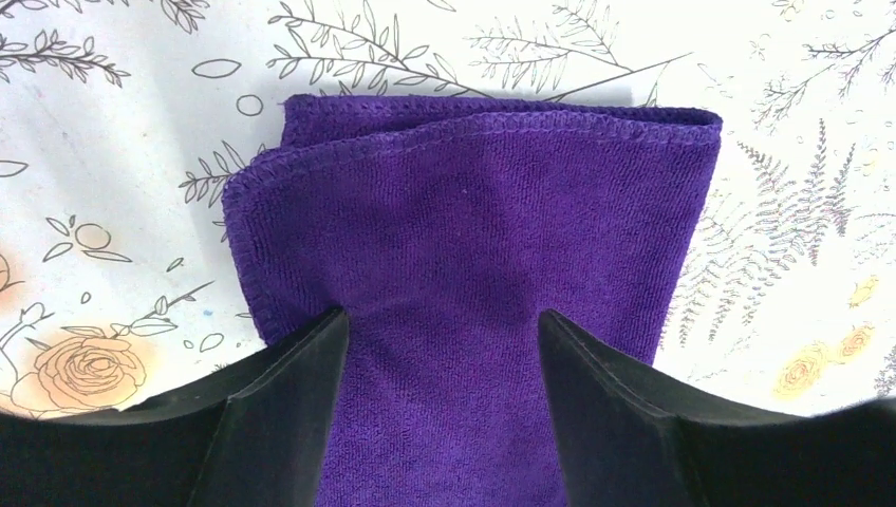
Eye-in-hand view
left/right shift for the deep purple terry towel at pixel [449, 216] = 0.1 inches right.
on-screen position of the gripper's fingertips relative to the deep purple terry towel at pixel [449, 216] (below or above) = Below.
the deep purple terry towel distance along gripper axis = 0.9 inches.
